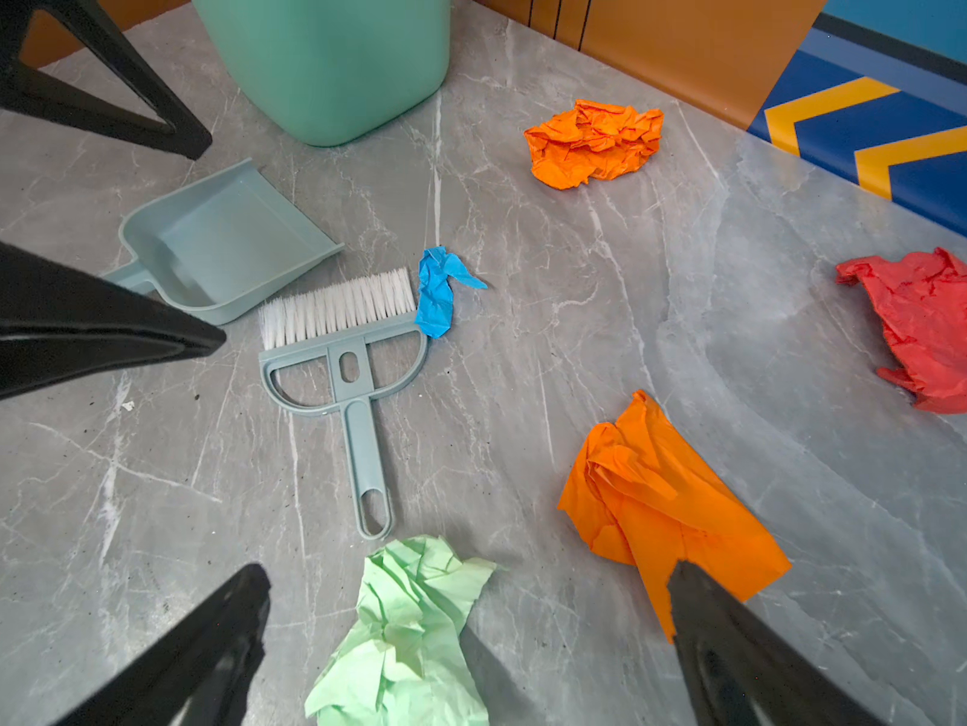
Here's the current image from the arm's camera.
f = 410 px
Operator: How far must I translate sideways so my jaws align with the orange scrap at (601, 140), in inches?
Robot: right by 4.6
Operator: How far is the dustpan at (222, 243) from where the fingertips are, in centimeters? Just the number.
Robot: 31.7
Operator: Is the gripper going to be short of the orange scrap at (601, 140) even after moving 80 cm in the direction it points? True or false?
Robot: false
